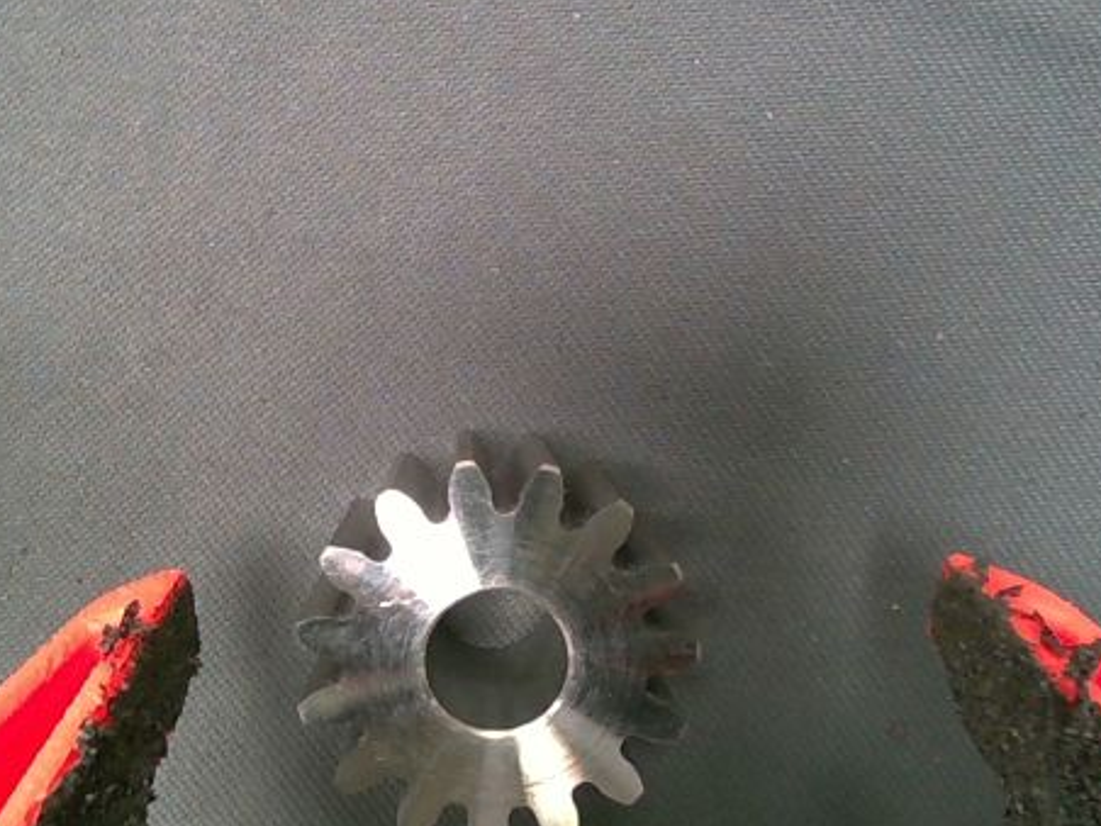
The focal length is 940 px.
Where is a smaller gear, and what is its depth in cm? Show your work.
Location: (478, 578)
Opposite edges: (366, 788), (631, 523)
Size in pixels = √((631 - 366)² + (788 - 523)²) = 375 px
True size ≈ 3.9 cm
Depth = focal length × true size / size in pixels = 940 × 3.9 / 375 = 9.8 cm
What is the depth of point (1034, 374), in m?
0.12
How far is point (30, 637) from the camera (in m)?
0.12
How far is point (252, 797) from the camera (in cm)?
12.2
